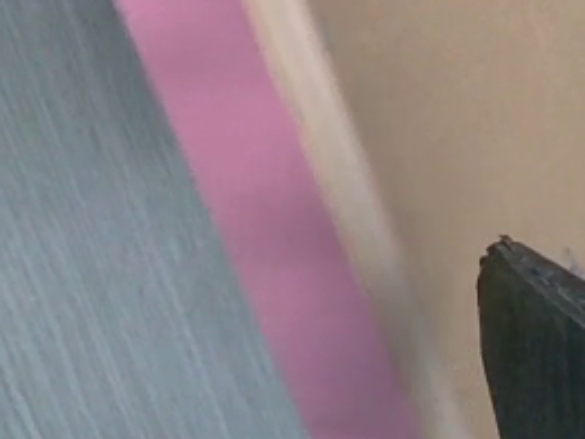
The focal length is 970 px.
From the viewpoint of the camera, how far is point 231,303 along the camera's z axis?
395 mm

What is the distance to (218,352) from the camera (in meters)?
0.40

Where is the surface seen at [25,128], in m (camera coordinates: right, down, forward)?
(-0.098, -0.033, 0.348)

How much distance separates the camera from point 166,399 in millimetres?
395

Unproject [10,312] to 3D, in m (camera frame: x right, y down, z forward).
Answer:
(-0.107, 0.035, 0.362)

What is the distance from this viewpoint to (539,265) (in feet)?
0.42

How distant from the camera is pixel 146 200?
0.37 m

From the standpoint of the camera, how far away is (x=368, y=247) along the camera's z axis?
0.413ft

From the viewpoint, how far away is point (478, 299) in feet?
0.50

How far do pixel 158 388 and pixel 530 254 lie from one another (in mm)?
280

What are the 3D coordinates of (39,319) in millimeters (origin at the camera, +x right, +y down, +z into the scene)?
(-97, 38, 367)

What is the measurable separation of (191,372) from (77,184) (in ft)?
0.30

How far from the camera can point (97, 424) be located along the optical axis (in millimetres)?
386

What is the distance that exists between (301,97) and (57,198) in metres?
0.26

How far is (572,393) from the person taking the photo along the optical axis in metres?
0.11

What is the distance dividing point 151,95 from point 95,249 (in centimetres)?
6.3
